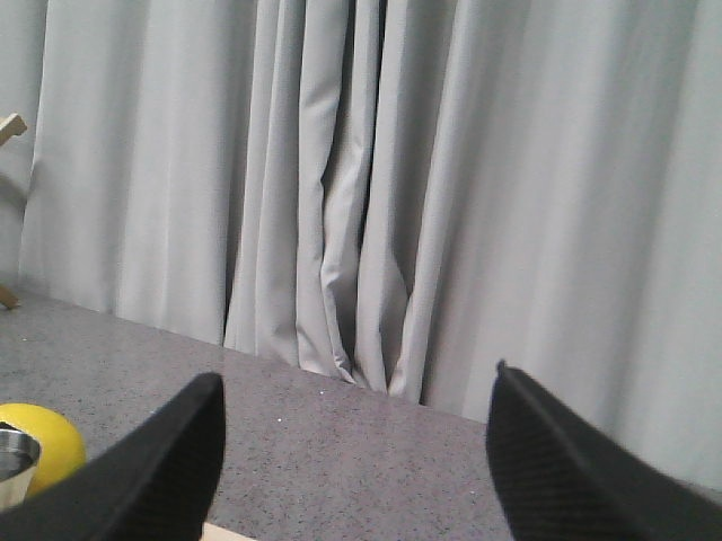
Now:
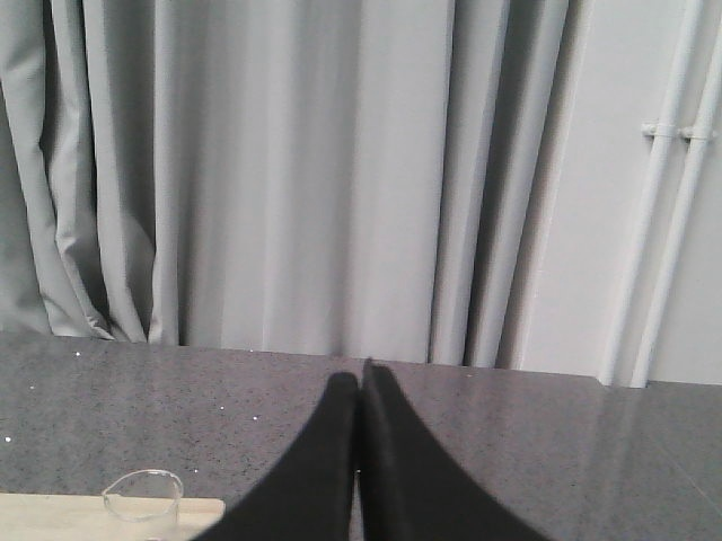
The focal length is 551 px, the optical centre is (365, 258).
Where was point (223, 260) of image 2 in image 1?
[479, 318]
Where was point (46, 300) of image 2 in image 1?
[300, 332]
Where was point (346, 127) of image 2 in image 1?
[656, 176]
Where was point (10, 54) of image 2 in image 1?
[312, 91]
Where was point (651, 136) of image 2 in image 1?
out of view
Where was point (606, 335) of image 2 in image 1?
out of view
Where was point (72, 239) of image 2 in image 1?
[336, 274]
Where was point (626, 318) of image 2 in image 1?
out of view
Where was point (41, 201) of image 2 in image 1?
[313, 233]
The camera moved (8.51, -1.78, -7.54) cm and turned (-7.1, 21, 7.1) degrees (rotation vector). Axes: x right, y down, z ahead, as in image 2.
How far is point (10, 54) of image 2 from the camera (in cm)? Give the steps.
Match in image 1: (312, 91)
Lens distortion: small
Without the rotation = (312, 91) rotated by (7.1, -21, -7.1) degrees = (52, 10)
Shift in y = 10 − 54 = -44 px
Pixels from centre = 10 − 258 = -248 px
Depth = (focal length × move down − pixels from centre × move ahead) / shift = (551 × (-1.78) − (-248) × (-7.54)) / (-44) = (-980.78 − 1869.92) / (-44) = -2850.7 / (-44) = 64.8 cm
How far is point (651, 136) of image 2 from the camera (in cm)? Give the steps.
Match in image 1: out of view, so can't triangulate
Depth by eye ≈ 69.2 cm
